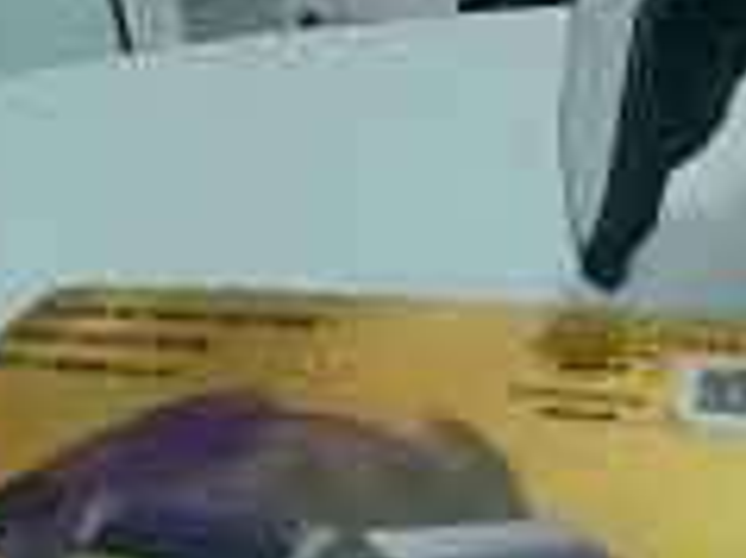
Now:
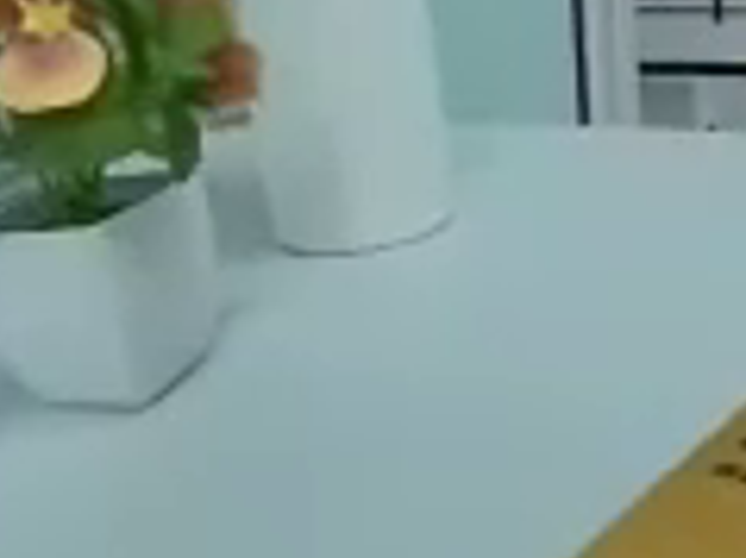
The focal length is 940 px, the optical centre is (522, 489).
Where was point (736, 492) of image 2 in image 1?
out of view
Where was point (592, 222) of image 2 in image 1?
out of view
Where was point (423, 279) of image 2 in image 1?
out of view
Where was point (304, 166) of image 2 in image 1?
out of view
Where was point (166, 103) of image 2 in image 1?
out of view
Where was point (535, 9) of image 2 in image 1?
out of view
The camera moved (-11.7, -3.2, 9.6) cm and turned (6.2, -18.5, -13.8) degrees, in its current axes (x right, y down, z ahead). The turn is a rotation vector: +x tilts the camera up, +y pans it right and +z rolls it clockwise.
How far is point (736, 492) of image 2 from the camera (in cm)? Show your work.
Match in image 1: out of view, so can't triangulate
Depth by eye ≈ 23.5 cm
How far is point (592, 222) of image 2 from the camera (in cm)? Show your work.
Match in image 1: out of view, so can't triangulate
Depth by eye ≈ 43.2 cm
